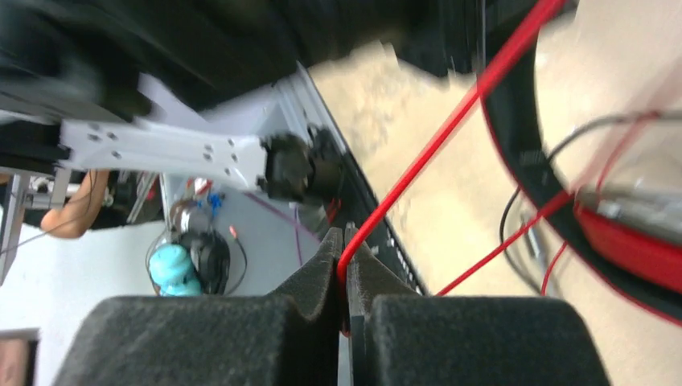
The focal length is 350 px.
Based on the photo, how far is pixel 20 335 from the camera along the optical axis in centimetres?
188.7

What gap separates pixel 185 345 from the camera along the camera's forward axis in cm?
3.1

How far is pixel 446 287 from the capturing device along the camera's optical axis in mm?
403

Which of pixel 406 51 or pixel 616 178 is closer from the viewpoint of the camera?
pixel 406 51

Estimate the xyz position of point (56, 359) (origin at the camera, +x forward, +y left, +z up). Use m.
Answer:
(1.895, 1.598, -0.880)

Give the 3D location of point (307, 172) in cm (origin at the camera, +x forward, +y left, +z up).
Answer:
(47.0, 5.4, 3.5)

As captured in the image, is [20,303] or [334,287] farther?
[20,303]

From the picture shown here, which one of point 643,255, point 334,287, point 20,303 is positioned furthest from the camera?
point 20,303

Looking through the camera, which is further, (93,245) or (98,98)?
(93,245)

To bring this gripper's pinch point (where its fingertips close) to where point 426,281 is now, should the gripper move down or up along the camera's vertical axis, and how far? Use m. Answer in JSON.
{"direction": "down", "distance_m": 0.084}

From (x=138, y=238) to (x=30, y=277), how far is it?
2.096 feet

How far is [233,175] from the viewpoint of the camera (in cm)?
41.0

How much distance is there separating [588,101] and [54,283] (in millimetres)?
2830

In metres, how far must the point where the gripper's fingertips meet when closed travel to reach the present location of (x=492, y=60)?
0.11

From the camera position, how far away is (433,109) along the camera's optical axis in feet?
1.46

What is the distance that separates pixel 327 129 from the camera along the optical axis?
582mm

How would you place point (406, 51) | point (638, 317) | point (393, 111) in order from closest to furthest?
point (406, 51) → point (638, 317) → point (393, 111)

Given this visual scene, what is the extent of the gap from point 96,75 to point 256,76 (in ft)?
0.18

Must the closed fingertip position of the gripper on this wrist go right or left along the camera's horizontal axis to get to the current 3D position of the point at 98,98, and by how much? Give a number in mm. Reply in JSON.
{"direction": "left", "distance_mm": 88}

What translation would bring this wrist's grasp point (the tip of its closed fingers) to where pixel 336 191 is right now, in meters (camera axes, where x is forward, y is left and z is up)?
(0.380, 0.015, 0.026)

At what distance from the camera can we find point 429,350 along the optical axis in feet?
0.10

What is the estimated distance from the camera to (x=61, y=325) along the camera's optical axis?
6.619 feet

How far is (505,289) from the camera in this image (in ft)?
1.17

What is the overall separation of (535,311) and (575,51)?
1.300ft

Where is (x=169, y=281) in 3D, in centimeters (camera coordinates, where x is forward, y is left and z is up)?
(68.6, 35.3, -16.3)

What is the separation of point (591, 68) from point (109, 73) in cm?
38.1

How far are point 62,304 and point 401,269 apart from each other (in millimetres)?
2506
